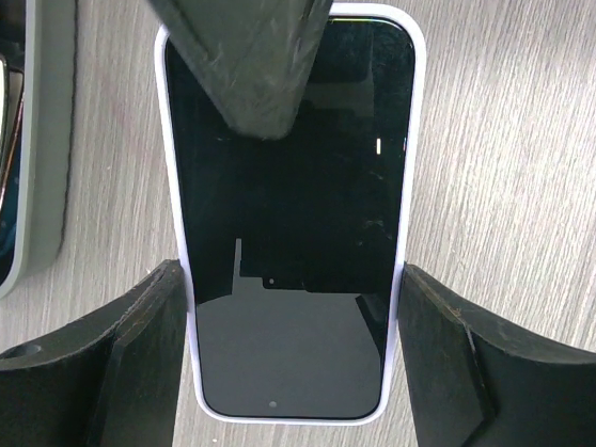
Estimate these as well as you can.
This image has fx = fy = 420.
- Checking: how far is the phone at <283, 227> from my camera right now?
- approximately 5.3 inches
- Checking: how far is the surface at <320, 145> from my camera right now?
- approximately 4.8 inches
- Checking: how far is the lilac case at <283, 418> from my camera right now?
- approximately 6.6 inches
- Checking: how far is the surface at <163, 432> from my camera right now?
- approximately 4.4 inches
